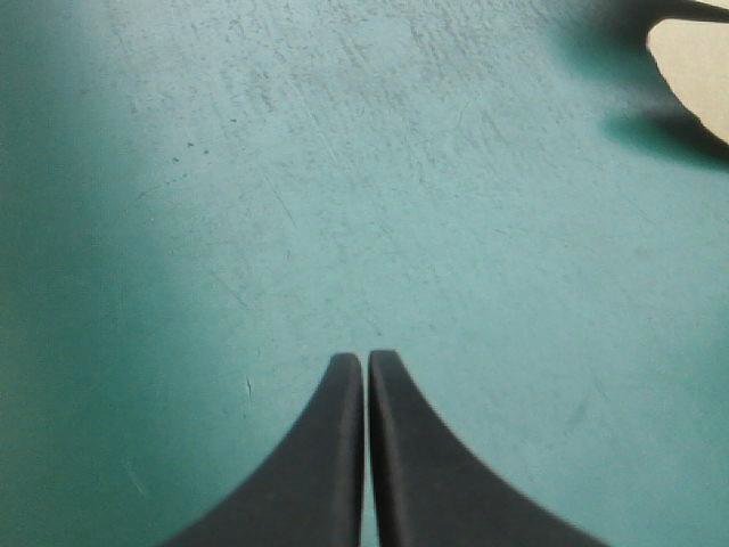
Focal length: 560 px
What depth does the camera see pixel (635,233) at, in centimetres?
30.9

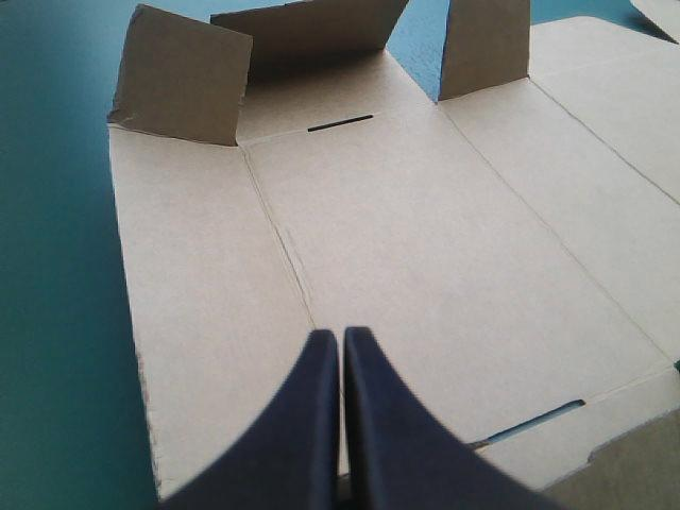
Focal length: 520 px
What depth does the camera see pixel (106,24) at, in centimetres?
57.4

